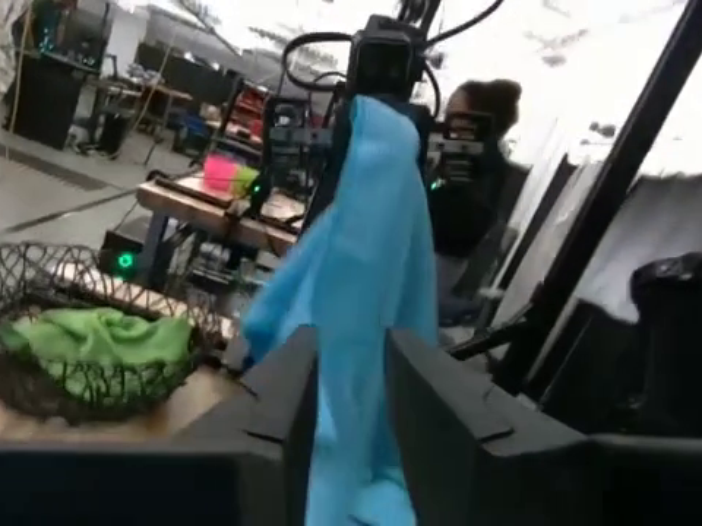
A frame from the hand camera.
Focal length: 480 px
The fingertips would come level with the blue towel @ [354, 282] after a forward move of 14.5 centimeters.
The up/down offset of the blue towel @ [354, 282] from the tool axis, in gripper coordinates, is 4.1 centimeters down.
